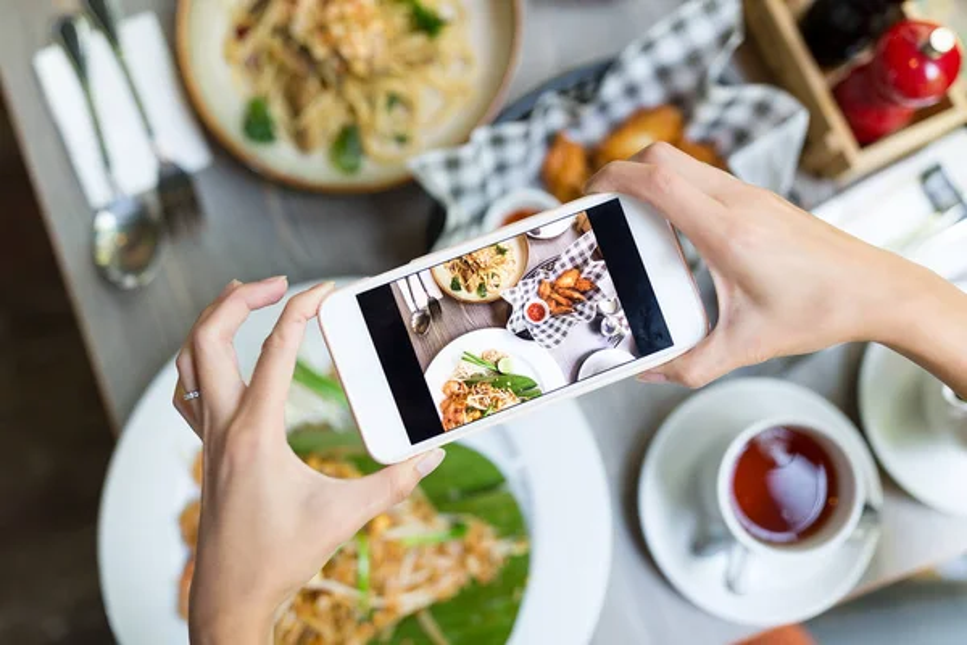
the white teacup at pixel [842, 494] broader than 51mm
Answer:
yes
Planning a pinch grasp on the saucer at pixel [693, 511]: how wide is it? Answer in mm.
Answer:
139mm
Tell me the distance from the camera to the white teacup at pixel [842, 494]. Answer in mm.
Answer:
628mm
How wide do my fingers need to spread to hold the teacup at pixel [788, 489]? Answer in mm.
Answer:
79mm
From the white teacup at pixel [842, 494], how far is the teacup at pixel [788, 489]? Answer in mm.
Answer:
28mm
